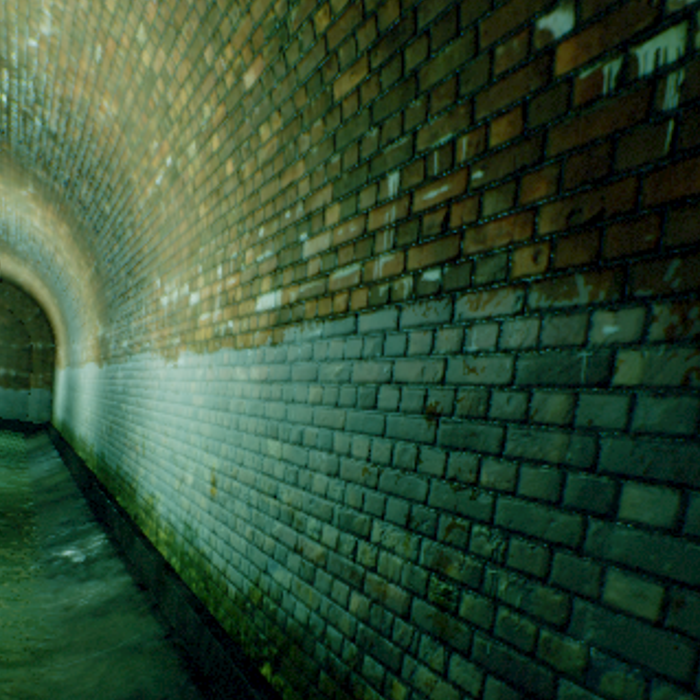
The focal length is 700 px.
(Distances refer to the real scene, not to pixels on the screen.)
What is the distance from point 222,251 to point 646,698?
146 inches

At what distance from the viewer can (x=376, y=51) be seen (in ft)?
9.17

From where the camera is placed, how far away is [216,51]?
4099mm

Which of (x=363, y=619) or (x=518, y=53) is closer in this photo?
(x=518, y=53)

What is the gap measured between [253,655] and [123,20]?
4073mm

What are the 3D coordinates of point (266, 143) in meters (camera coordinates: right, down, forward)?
(-0.45, -1.01, 3.82)

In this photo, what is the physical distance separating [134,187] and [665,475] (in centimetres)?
597

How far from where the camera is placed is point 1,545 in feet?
22.4

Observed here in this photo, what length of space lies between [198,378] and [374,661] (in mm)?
2989

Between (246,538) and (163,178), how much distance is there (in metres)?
3.30

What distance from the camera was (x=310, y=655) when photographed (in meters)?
2.68

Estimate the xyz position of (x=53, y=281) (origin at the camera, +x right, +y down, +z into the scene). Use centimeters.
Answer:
(-653, -145, 1517)

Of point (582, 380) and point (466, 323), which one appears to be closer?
point (582, 380)

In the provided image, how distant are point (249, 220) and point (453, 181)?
1.99 metres

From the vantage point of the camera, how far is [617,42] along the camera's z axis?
181 cm

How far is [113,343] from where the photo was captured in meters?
9.15

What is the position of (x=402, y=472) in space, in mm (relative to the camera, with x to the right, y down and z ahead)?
(165, 416, 2327)

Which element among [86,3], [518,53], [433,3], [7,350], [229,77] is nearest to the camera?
[518,53]

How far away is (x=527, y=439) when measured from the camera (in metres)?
1.84

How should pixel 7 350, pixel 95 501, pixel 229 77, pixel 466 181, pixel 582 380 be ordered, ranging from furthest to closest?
pixel 7 350 → pixel 95 501 → pixel 229 77 → pixel 466 181 → pixel 582 380

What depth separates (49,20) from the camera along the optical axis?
5608 millimetres

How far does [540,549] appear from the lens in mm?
1722

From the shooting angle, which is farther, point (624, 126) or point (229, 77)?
point (229, 77)
